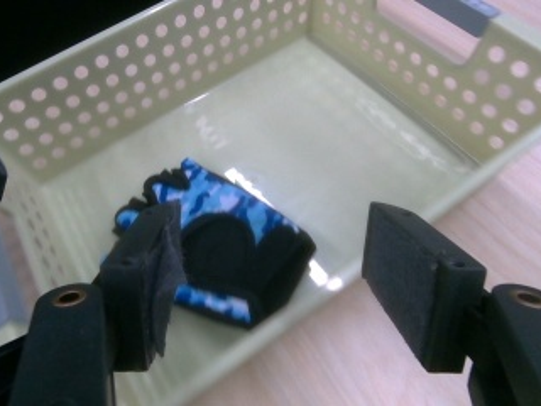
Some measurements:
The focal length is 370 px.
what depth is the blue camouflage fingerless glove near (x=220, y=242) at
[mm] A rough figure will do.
Roughly 219 millimeters
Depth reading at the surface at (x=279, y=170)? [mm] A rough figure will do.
Roughly 268 millimeters
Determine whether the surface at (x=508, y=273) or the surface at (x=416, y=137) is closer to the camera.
The surface at (x=508, y=273)
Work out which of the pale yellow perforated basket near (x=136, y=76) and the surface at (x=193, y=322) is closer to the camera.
The surface at (x=193, y=322)
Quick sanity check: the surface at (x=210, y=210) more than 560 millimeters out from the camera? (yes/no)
No
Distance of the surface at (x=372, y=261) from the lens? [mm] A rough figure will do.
Roughly 102 millimeters
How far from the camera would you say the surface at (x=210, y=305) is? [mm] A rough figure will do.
Roughly 192 millimeters
